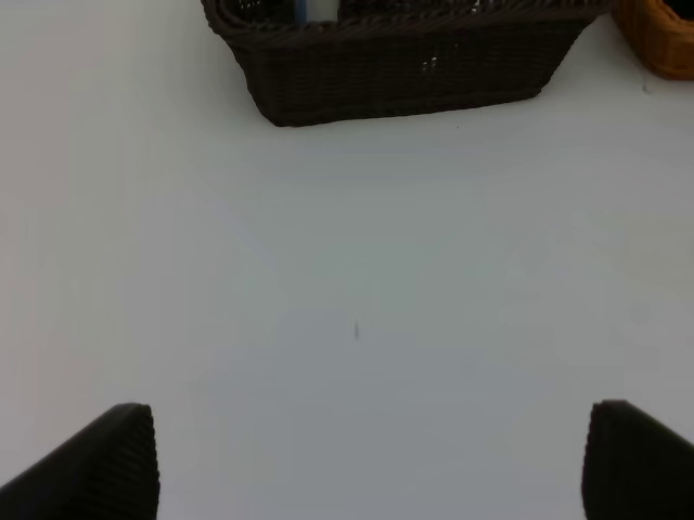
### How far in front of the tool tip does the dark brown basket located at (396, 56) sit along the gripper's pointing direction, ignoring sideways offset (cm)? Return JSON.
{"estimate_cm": 40.0}

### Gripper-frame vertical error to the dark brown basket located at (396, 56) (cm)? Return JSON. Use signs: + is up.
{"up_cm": 2.6}

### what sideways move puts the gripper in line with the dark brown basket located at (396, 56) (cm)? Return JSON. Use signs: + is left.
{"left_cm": -3.1}

